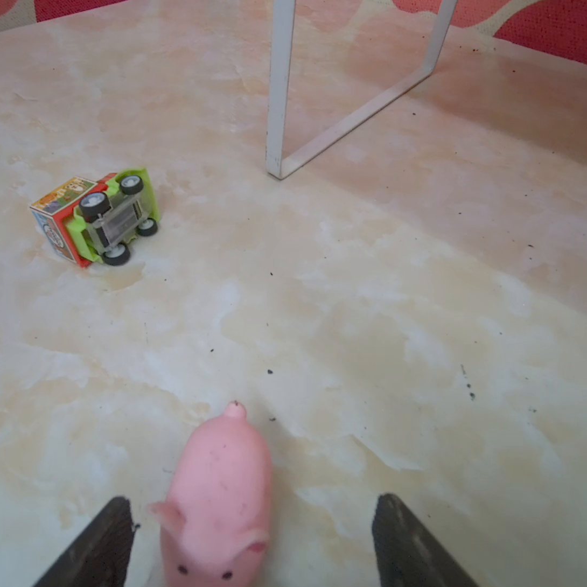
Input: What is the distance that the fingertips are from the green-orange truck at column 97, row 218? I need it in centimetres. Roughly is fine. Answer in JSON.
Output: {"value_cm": 14}
